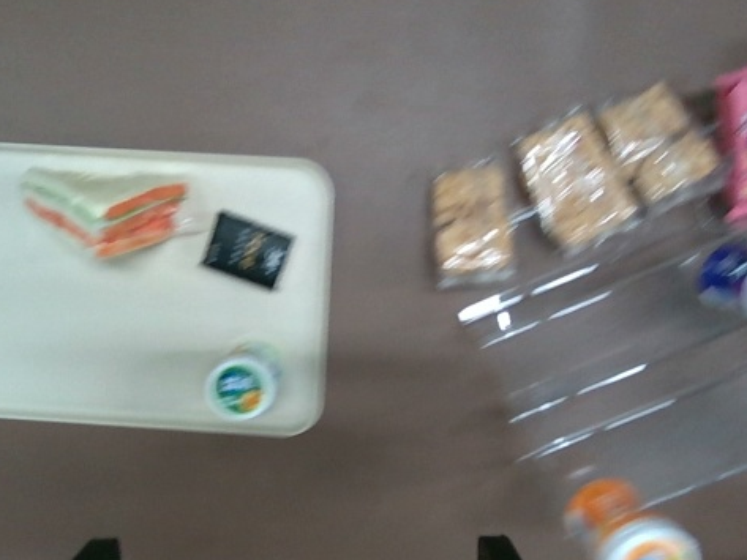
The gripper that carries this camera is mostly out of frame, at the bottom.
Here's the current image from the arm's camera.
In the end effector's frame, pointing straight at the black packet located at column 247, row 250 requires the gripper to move up.
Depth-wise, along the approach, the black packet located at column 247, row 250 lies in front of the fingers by 40.9 cm.
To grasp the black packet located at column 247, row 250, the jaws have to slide left.
